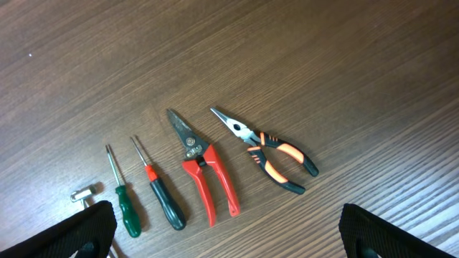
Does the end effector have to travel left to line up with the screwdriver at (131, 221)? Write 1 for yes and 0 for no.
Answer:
1
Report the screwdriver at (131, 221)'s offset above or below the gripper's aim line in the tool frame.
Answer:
down 17.4 centimeters
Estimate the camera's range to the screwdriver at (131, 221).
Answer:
approx. 31.4 centimeters
